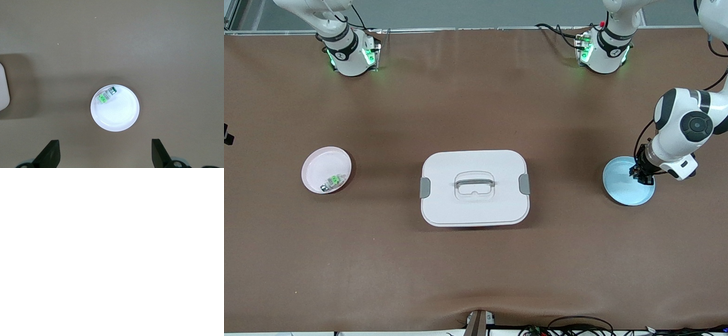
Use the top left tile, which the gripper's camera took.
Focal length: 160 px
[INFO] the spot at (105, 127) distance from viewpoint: 61.0 centimeters
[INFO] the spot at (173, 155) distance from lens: 62.2 centimeters
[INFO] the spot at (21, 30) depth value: 58.4 centimeters
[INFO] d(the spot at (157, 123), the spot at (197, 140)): 17.7 centimeters
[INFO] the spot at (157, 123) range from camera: 60.5 centimeters
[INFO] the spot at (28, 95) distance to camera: 62.4 centimeters
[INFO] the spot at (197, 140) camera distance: 60.5 centimeters
